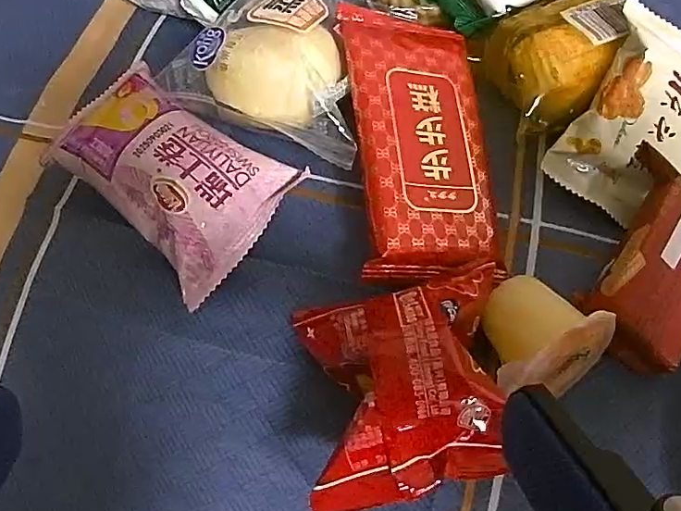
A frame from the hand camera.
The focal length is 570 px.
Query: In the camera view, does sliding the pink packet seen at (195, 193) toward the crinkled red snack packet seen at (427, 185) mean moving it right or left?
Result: right
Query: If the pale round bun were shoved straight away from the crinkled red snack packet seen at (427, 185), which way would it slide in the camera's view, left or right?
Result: left
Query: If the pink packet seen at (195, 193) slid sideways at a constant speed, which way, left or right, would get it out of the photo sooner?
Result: left
